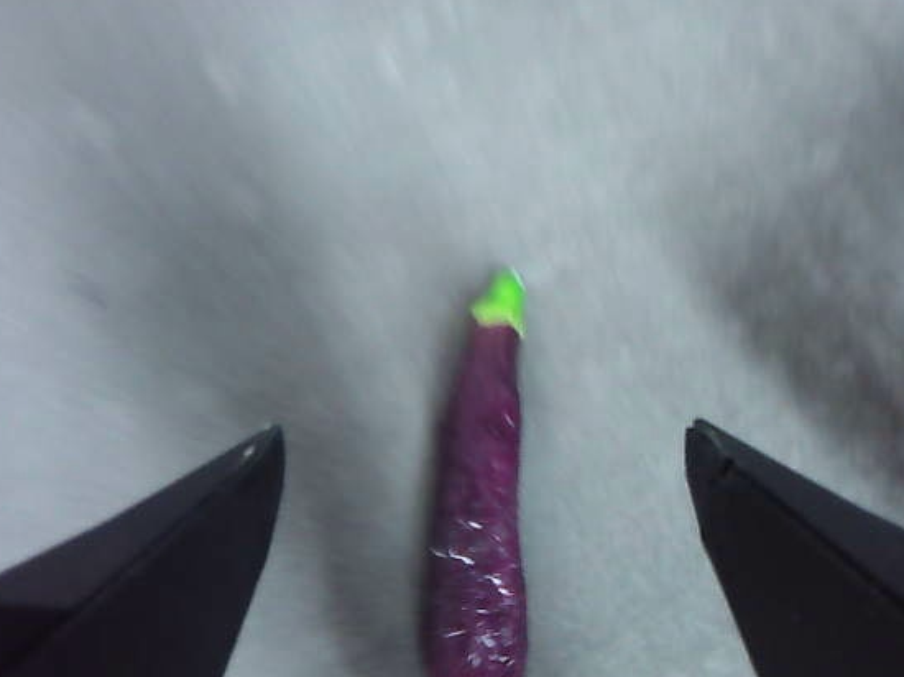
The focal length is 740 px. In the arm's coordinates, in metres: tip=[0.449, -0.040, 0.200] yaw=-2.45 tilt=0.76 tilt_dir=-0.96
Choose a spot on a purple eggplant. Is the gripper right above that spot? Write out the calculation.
Purple eggplant: pixel (472, 633)
Where the gripper would land: (460, 531)
Error right in the image ≈ 0.005 m
Error up in the image ≈ -0.034 m
Image right, in the arm's axes = (cos(yaw), sin(yaw)) = (cos(-2.45), sin(-2.45)) = (-0.770, -0.638)
Image up, in the arm's axes = (-sin(yaw), cos(yaw)) = (0.638, -0.770)
Move = error right * image right + error up * image up = 0.005 * (-0.770, -0.638) + (-0.034) * (0.638, -0.770) = (-0.026, 0.023) m
Goal = tip + move = (0.449, -0.040) + (-0.026, 0.023) = (0.423, -0.017) m
Distance to move = sqrt((-0.026)^2 + 0.023^2) = 0.035 m
Lined up (within 0.02 m)? 0.035 >= 0.02, so no
